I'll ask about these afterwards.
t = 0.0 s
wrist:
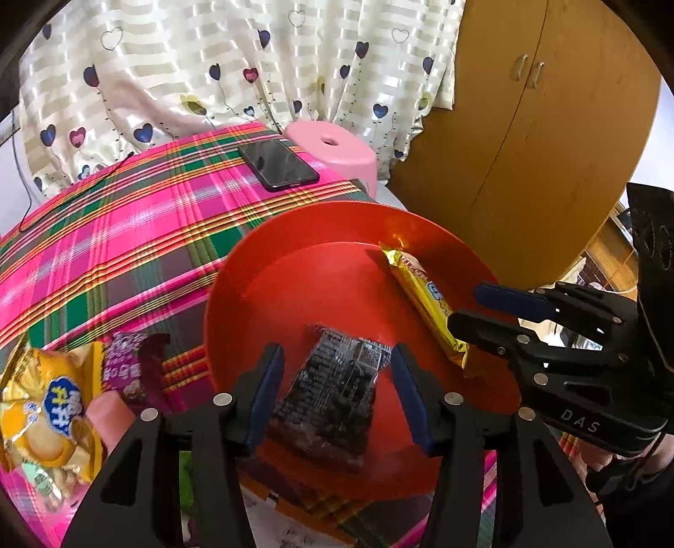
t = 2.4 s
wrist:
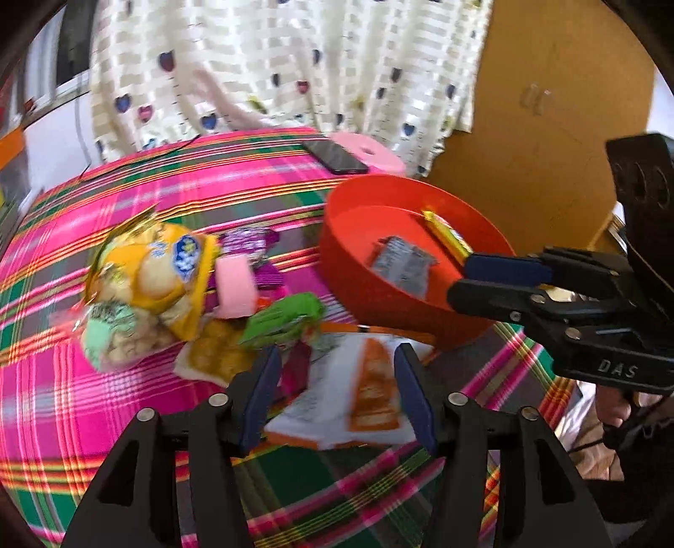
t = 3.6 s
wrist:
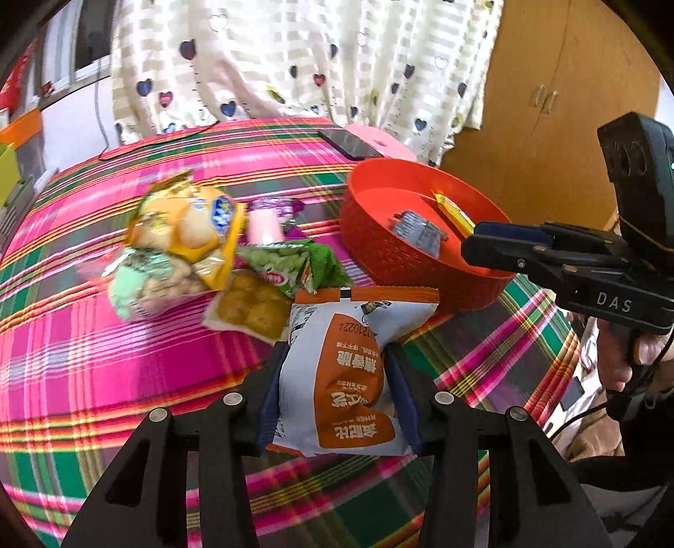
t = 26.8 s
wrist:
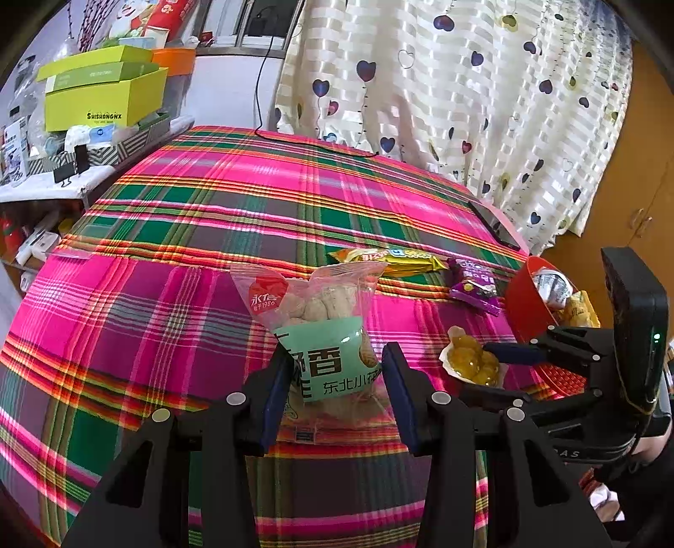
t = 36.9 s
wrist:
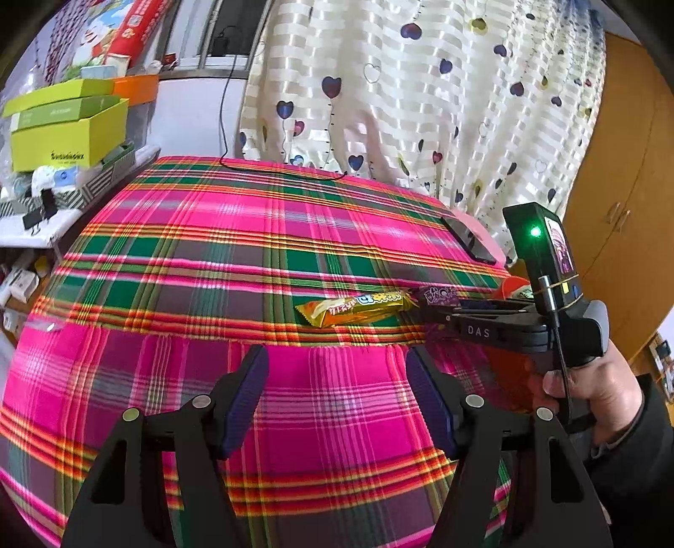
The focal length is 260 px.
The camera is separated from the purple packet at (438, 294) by 27.7 cm.
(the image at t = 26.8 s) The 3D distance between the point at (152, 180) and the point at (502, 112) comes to 92.6 cm.
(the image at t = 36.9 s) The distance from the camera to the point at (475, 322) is 16.5 cm.
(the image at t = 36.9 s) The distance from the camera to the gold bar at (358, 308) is 23.8 cm.
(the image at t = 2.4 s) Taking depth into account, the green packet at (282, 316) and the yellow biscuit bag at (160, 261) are 8.7 cm apart.
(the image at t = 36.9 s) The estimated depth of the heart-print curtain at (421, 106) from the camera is 56.8 cm.
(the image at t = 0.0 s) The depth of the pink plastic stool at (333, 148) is 54.2 cm.
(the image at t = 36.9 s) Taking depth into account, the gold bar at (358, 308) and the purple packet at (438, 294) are 10.4 cm apart.
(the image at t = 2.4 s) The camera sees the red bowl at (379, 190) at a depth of 31.5 cm.
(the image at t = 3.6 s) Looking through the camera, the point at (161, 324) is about 16.5 cm away.
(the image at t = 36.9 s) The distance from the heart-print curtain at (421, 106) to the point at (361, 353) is 68.7 cm.
